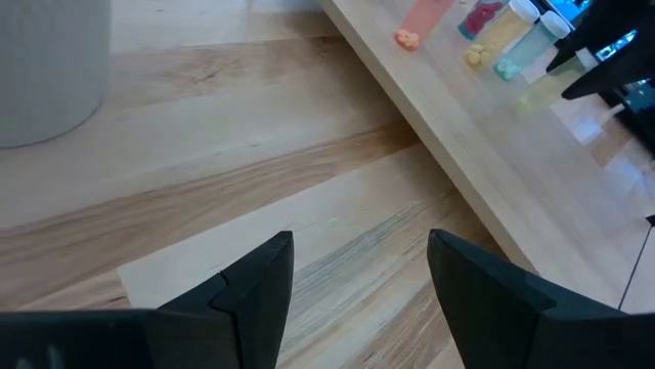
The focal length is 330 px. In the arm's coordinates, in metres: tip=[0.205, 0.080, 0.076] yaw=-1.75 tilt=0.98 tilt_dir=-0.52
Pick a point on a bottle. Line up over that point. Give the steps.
Bottle: pixel (551, 30)
Spot straight below the gripper: (273, 302)
Gap right in the picture: about 0.191 m
Gap up in the picture: about 0.223 m
Picture right, in the arm's axes = (cos(yaw), sin(yaw)) = (cos(-1.75), sin(-1.75)) = (-0.178, -0.984)
Picture up, in the arm's axes = (-sin(yaw), cos(yaw)) = (0.984, -0.178)
Move = gap right * picture right + gap up * picture up = 0.191 * (-0.178, -0.984) + 0.223 * (0.984, -0.178) = (0.185, -0.228) m
New position = tip + move = (0.205, 0.080) + (0.185, -0.228) = (0.390, -0.148) m
Distance to move = sqrt(0.185^2 + (-0.228)^2) = 0.294 m
Already lined up (within 0.02 m)? 0.294 >= 0.02, so no
